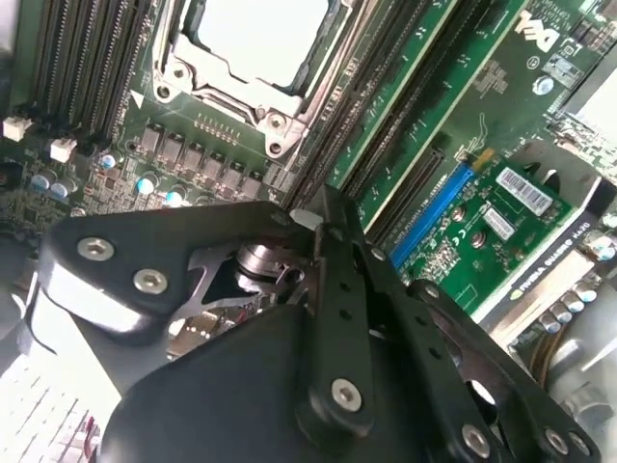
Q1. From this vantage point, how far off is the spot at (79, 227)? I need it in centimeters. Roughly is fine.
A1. approx. 8 centimeters

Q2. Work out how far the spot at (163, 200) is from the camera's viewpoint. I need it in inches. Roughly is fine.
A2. approx. 8 inches

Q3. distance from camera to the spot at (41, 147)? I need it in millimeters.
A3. approx. 168 millimeters

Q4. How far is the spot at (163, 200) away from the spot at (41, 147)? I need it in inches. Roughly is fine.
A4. approx. 2 inches

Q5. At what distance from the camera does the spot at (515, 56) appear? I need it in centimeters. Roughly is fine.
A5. approx. 16 centimeters

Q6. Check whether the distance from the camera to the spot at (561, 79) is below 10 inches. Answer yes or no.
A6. yes

